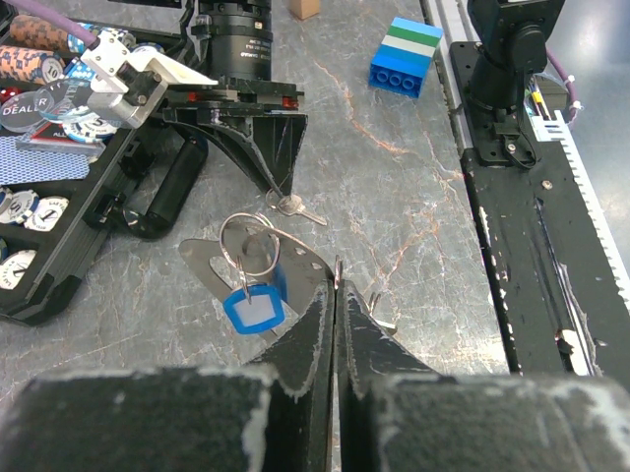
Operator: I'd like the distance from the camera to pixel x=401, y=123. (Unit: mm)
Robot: 485 millimeters
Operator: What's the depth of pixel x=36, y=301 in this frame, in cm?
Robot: 33.4 centimeters
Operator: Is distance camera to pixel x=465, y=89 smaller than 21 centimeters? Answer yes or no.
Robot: No
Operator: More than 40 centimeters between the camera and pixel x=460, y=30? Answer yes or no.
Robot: Yes
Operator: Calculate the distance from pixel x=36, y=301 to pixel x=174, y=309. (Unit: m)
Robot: 0.101 meters
